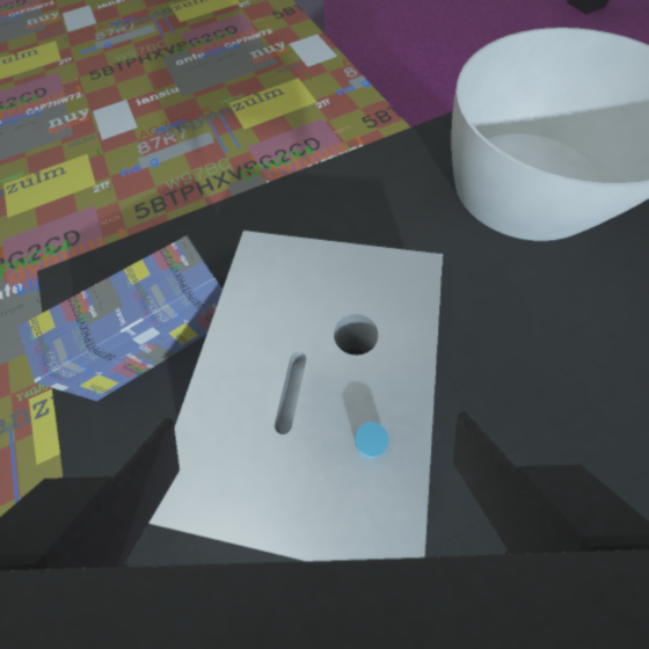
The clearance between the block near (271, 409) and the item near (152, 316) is 1 cm.
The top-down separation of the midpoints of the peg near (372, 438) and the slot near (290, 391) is 5 cm.
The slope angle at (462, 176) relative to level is 72°.
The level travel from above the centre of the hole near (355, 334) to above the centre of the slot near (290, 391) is 5 cm.
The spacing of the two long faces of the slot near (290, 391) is 1 cm.
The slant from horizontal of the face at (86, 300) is 0°.
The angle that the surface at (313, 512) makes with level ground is 0°.
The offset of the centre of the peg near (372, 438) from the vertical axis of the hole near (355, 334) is 6 cm.
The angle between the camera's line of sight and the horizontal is 66°.
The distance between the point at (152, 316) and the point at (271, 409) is 11 cm.
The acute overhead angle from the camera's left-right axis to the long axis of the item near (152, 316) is 34°.
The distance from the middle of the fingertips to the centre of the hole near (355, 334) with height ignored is 7 cm.
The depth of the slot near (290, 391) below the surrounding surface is 2 cm.
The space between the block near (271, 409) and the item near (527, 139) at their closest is 8 cm.
